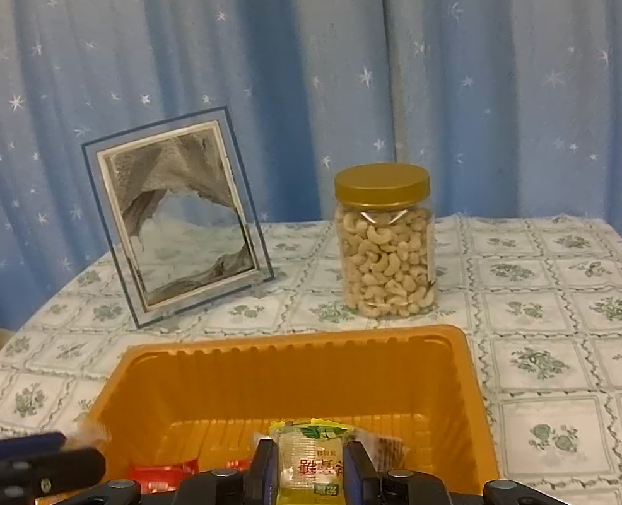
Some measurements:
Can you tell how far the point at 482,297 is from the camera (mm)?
478

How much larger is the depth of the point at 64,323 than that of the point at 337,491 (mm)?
439

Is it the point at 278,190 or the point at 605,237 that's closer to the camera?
point at 605,237

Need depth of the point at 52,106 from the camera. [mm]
800

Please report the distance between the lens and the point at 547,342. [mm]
391

